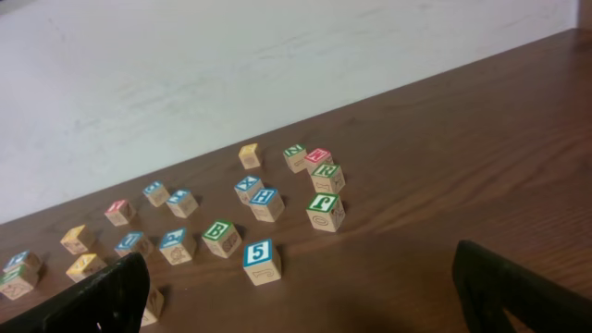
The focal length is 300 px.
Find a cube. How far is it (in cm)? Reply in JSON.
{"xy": [326, 211], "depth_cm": 32.2}
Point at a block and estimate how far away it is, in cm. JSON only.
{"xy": [262, 263], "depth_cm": 29.1}
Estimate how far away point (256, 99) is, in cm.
59.3
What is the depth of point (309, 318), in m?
0.260
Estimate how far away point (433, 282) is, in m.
0.250
